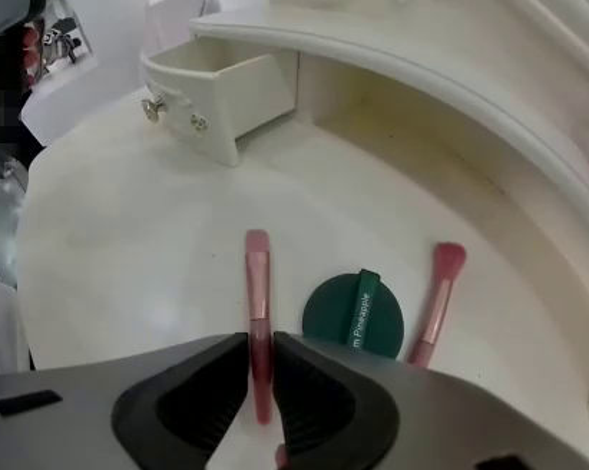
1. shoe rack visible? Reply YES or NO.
NO
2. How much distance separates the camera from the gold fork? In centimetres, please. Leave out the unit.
no gold fork in this image
